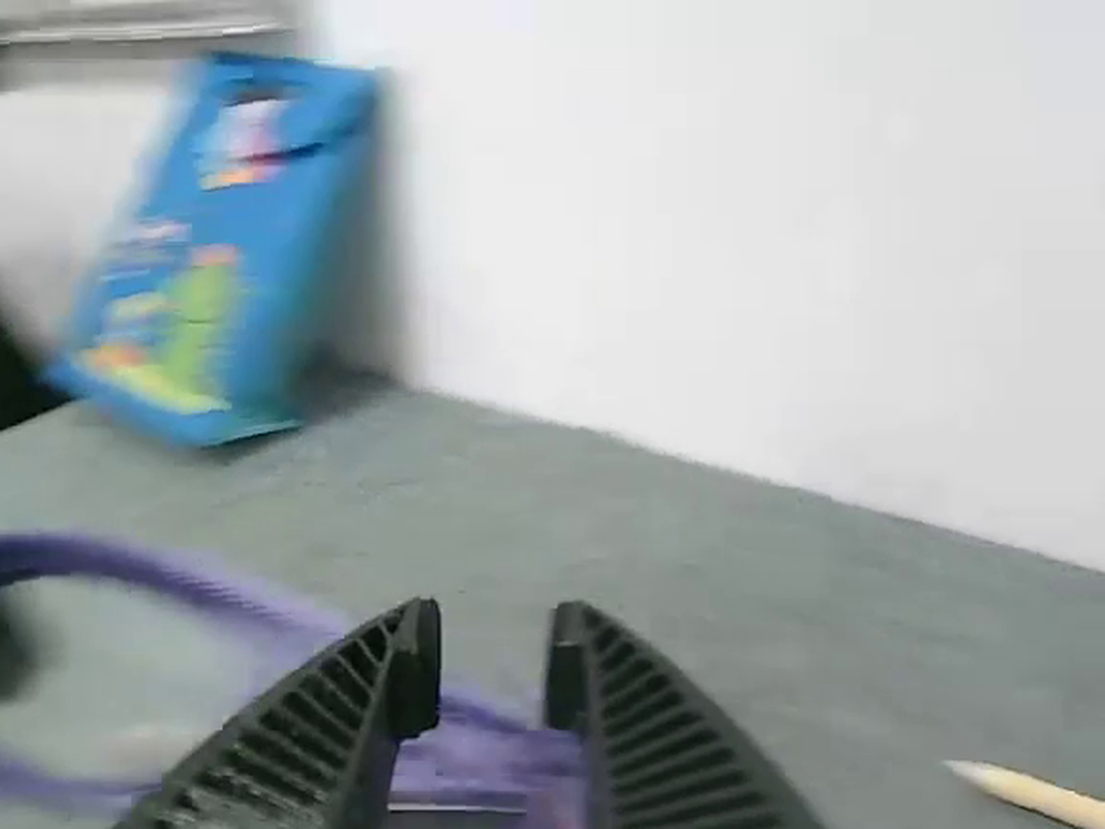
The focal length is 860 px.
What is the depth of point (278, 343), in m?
0.548
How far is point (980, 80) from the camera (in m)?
0.372
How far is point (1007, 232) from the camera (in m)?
0.387
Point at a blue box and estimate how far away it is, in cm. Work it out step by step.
Location: (231, 248)
Opposite edges: (161, 434), (276, 58)
Apparent size = sqrt((276 - 161)^2 + (434 - 58)^2) = 393 px
Real size ≈ 27.5 cm
Distance from the camera = focal length * real size / apparent size = 860 * 27.5 / 393 = 60.2 cm
